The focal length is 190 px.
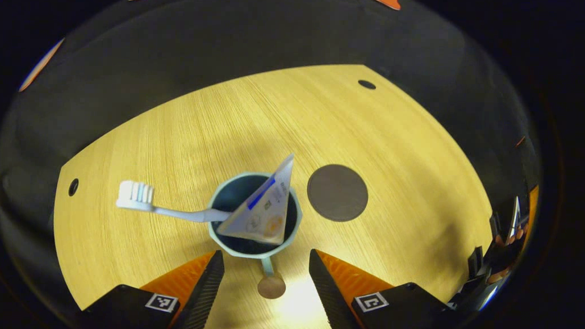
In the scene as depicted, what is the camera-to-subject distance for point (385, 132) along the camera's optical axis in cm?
39.0

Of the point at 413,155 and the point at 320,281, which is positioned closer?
the point at 320,281

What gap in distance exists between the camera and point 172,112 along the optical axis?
382mm

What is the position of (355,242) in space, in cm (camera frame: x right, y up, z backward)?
(10.6, -13.8, -25.5)

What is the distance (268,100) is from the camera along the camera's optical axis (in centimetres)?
41.1

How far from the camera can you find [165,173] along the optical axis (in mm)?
291

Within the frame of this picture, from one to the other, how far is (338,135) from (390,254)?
27.8 cm

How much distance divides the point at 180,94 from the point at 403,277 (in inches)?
26.63

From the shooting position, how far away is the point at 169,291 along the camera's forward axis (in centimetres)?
6.1

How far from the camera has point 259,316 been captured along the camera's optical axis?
0.580ft

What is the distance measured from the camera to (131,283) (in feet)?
0.508

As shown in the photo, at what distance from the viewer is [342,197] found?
294 mm

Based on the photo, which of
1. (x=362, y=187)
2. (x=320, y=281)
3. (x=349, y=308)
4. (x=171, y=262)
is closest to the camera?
(x=349, y=308)

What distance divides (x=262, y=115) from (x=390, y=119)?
0.327 m

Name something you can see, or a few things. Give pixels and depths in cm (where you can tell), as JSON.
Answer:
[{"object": "white toothbrush", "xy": [169, 212]}, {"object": "dark round coaster", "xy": [337, 192], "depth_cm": 29.8}, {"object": "wooden desktop", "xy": [198, 140], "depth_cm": 33.8}, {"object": "pale teal cup", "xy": [222, 243]}, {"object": "white toothpaste tube", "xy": [263, 208]}]

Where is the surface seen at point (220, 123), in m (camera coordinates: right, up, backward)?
(-0.152, 0.105, -0.365)

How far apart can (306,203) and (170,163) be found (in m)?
0.276

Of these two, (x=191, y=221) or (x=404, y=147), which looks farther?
(x=404, y=147)
